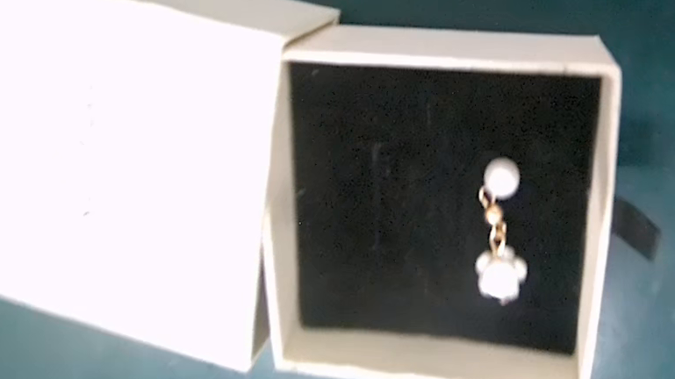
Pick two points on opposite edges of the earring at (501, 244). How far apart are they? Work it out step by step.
True size: about 3.3 cm
Opposite edges: (501, 158), (501, 303)
Size in the image = 303 - 158 = 145 px
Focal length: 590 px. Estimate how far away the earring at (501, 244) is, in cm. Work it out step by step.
Depth = focal length * true size / size in the image = 590 * 3.3 / 145 = 13.4 cm
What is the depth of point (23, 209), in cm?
14.6
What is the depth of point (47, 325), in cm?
20.4
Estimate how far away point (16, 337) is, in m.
0.208
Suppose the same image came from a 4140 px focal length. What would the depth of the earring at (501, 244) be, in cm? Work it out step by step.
Depth = focal length * true size / size in the image = 4140 * 3.3 / 145 = 94.2 cm
